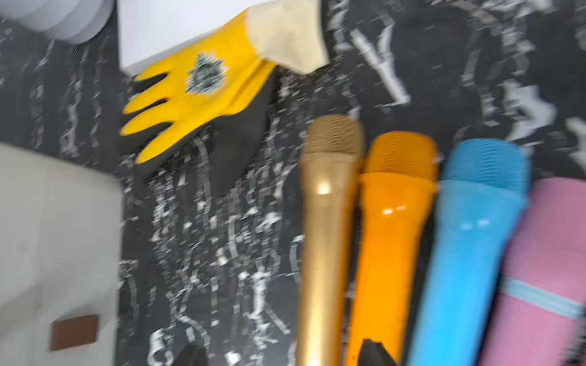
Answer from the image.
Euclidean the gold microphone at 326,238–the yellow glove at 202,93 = 16.8 cm
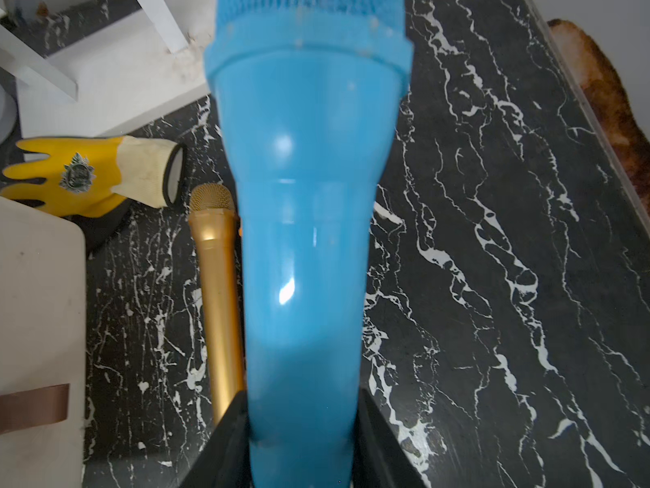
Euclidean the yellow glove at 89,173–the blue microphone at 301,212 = 35.7 cm
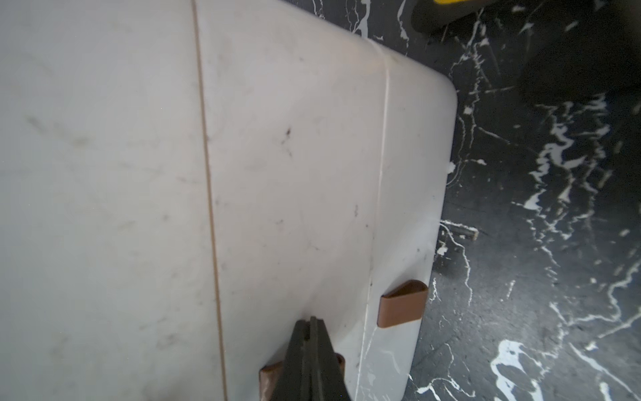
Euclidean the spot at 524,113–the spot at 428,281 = 11.5 cm
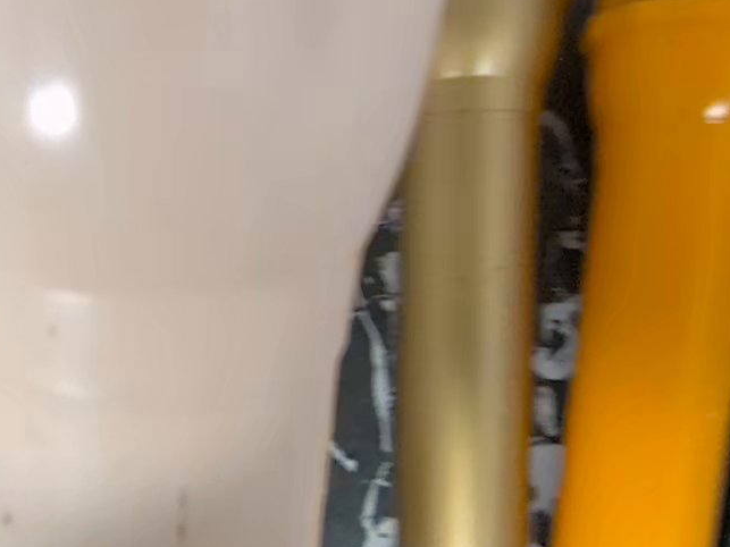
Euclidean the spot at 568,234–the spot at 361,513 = 9.7 cm
